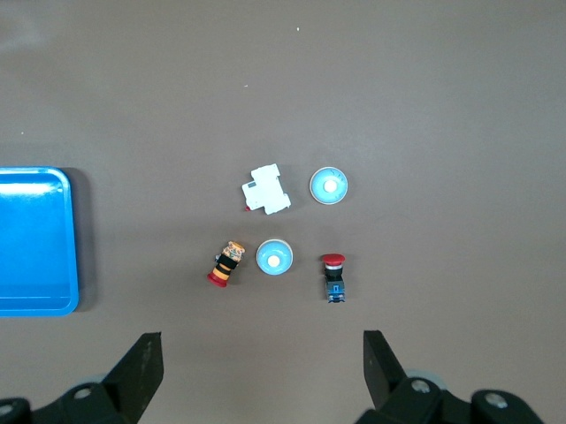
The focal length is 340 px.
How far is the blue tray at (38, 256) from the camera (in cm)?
60.2
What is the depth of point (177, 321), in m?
0.627
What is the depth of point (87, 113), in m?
0.594
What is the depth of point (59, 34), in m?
0.582
